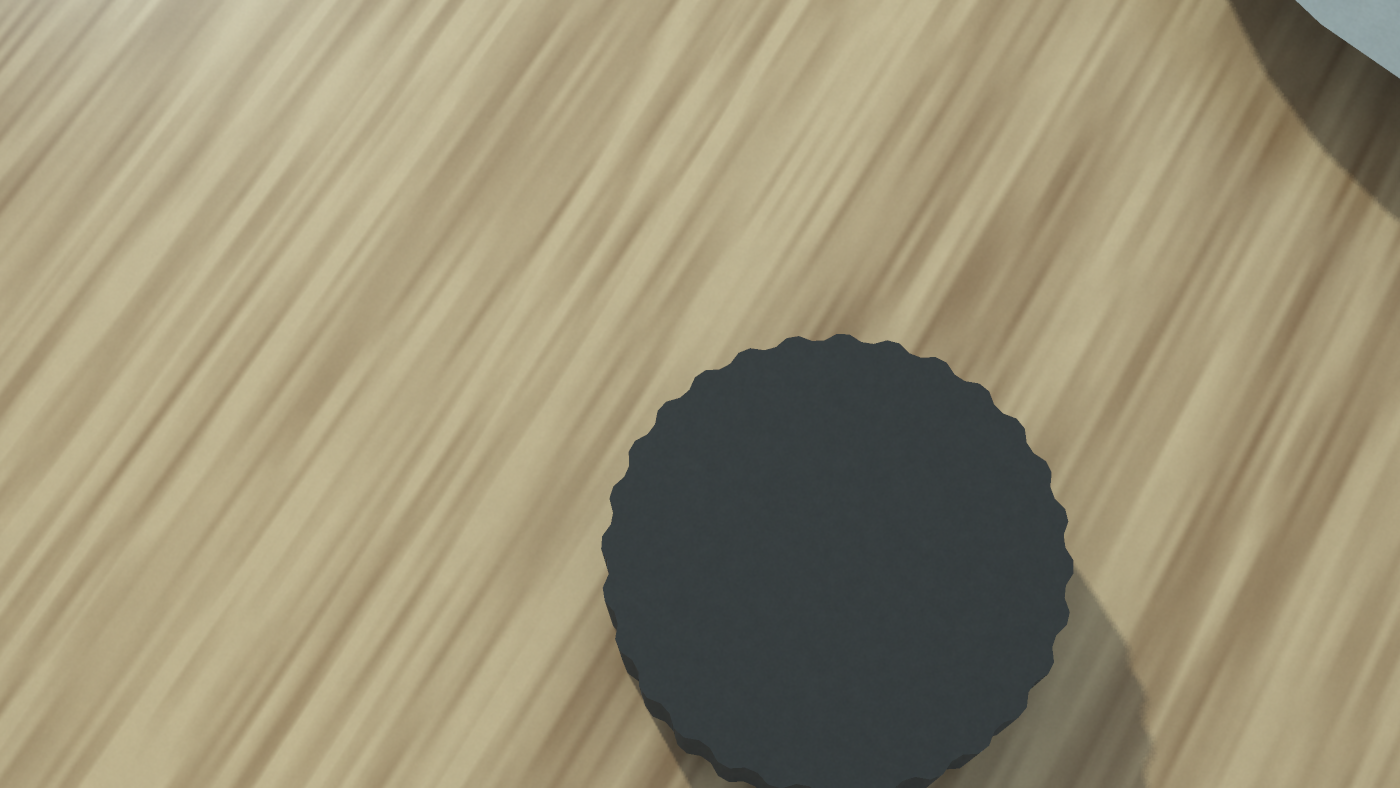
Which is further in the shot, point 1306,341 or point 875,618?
point 1306,341

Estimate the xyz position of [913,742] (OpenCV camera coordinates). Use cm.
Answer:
(2.5, 4.1, 19.5)

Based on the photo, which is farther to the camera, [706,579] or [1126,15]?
[1126,15]

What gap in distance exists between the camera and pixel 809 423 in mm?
207

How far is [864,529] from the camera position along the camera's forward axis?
203 millimetres

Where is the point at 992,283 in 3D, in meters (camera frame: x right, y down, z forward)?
(0.041, -0.015, 0.231)

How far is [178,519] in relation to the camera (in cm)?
22.1

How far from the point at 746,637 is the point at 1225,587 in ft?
0.215

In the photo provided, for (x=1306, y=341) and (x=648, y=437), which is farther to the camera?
(x=1306, y=341)

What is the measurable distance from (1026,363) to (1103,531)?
0.025 meters

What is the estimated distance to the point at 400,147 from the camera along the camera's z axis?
0.783ft

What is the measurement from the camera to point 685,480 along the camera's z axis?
20.5cm

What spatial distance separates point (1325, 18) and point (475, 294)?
121 mm

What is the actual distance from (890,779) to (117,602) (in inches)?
4.05

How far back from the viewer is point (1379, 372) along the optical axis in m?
0.226

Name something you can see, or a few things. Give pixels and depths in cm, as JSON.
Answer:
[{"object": "cap", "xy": [835, 567], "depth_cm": 20.1}]

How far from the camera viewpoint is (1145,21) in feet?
0.799

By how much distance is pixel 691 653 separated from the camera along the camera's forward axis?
198mm
